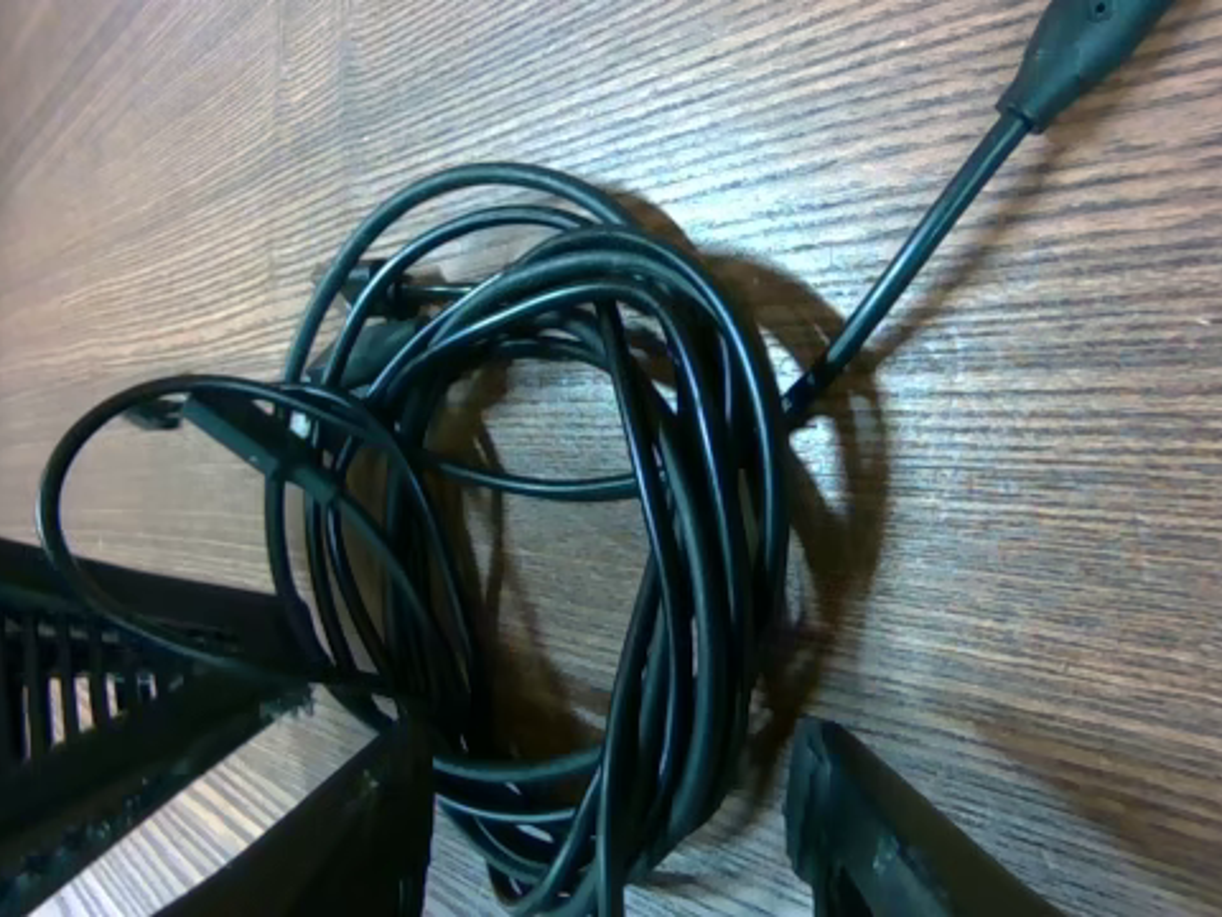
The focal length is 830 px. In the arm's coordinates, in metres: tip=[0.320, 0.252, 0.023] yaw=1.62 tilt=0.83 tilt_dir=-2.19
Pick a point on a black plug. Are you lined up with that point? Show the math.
Black plug: at (1065, 62)
Going straight down, the gripper lands at: (730, 720)
Error right in the picture: about 0.041 m
Error up in the picture: about 0.080 m
Picture right, in the arm's axes = (cos(yaw), sin(yaw)) = (cos(1.62), sin(1.62)) = (-0.049, 0.999)
Picture up, in the arm's axes = (-sin(yaw), cos(yaw)) = (-0.999, -0.049)
Move = error right * picture right + error up * picture up = 0.041 * (-0.049, 0.999) + 0.080 * (-0.999, -0.049) = (-0.082, 0.037) m
Target = tip + move = (0.320, 0.252) + (-0.082, 0.037) = (0.238, 0.289) m
Distance to move = sqrt((-0.082)^2 + 0.037^2) = 0.090 m
Lined up (within 0.02 m)? 0.090 >= 0.02, so no
